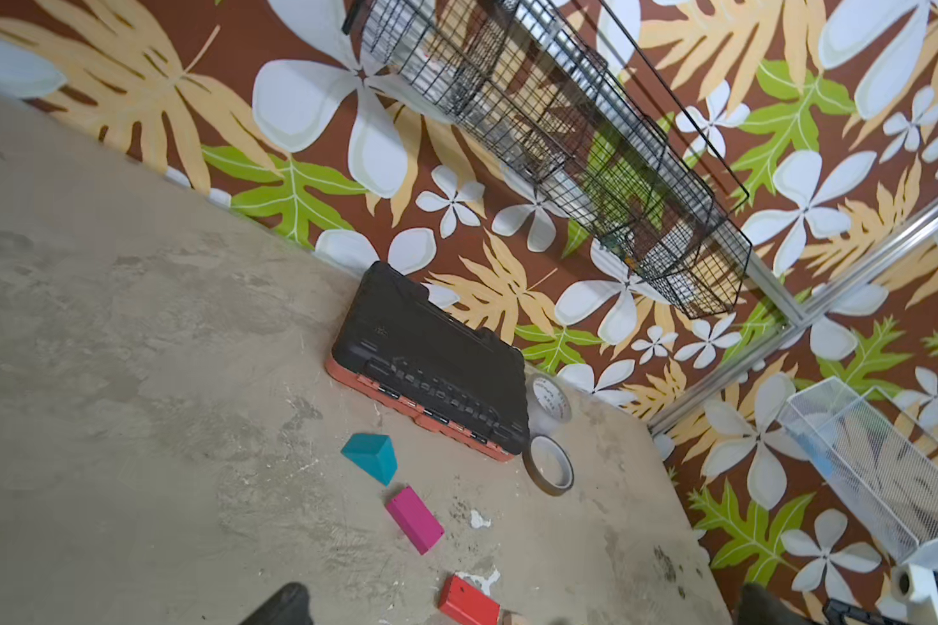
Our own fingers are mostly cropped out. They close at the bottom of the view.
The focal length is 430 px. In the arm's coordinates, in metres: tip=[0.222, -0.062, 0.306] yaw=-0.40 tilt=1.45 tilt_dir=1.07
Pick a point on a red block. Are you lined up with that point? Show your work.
Red block: at (462, 601)
Where the gripper would land if lowered vertically: below the image
Error right in the image ≈ 0.159 m
Error up in the image ≈ 0.168 m
Image right, in the arm's axes = (cos(yaw), sin(yaw)) = (cos(-0.40), sin(-0.40)) = (0.921, -0.389)
Image up, in the arm's axes = (-sin(yaw), cos(yaw)) = (0.389, 0.921)
Move = error right × image right + error up × image up = 0.159 × (0.921, -0.389) + 0.168 × (0.389, 0.921) = (0.212, 0.093) m
Goal = tip + move = (0.222, -0.062) + (0.212, 0.093) = (0.434, 0.031) m
Length of the move = √(0.212² + 0.093²) = 0.232 m
Lined up (within 0.02 m)? 0.232 ≥ 0.02, so no
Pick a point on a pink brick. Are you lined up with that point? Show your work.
Pink brick: at (407, 508)
Where the gripper would land if lowered vertically: below the image
Error right in the image ≈ 0.082 m
Error up in the image ≈ 0.230 m
Image right, in the arm's axes = (cos(yaw), sin(yaw)) = (cos(-0.40), sin(-0.40)) = (0.921, -0.389)
Image up, in the arm's axes = (-sin(yaw), cos(yaw)) = (0.389, 0.921)
Move = error right × image right + error up × image up = 0.082 × (0.921, -0.389) + 0.230 × (0.389, 0.921) = (0.165, 0.180) m
Goal = tip + move = (0.222, -0.062) + (0.165, 0.180) = (0.387, 0.118) m
Length of the move = √(0.165² + 0.180²) = 0.244 m
Lined up (within 0.02 m)? 0.244 ≥ 0.02, so no
